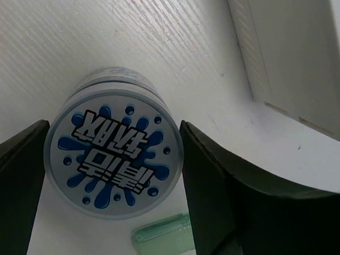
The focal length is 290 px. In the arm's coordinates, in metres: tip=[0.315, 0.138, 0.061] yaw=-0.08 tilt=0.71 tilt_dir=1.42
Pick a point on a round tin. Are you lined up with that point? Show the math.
Round tin: at (111, 163)
Going straight down, the gripper lands at: (115, 127)
Error right in the picture ≈ -0.002 m
Error up in the picture ≈ -0.011 m
Picture right, in the arm's axes = (cos(yaw), sin(yaw)) = (cos(-0.08), sin(-0.08)) = (0.997, -0.080)
Picture up, in the arm's axes = (-sin(yaw), cos(yaw)) = (0.080, 0.997)
Move = error right * picture right + error up * picture up = -0.002 * (0.997, -0.080) + (-0.011) * (0.080, 0.997) = (-0.003, -0.011) m
Target = tip + move = (0.315, 0.138) + (-0.003, -0.011) = (0.312, 0.127) m
Distance to move = sqrt((-0.003)^2 + (-0.011)^2) = 0.011 m
Lined up (within 0.02 m)? 0.011 < 0.02, so yes
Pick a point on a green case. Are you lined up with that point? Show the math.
Green case: at (166, 239)
Going straight down, the gripper lands at: (115, 127)
Error right in the picture ≈ 0.038 m
Error up in the picture ≈ -0.097 m
Picture right, in the arm's axes = (cos(yaw), sin(yaw)) = (cos(-0.08), sin(-0.08)) = (0.997, -0.080)
Picture up, in the arm's axes = (-sin(yaw), cos(yaw)) = (0.080, 0.997)
Move = error right * picture right + error up * picture up = 0.038 * (0.997, -0.080) + (-0.097) * (0.080, 0.997) = (0.030, -0.100) m
Target = tip + move = (0.315, 0.138) + (0.030, -0.100) = (0.345, 0.038) m
Distance to move = sqrt(0.030^2 + (-0.100)^2) = 0.104 m
Lined up (within 0.02 m)? 0.104 >= 0.02, so no
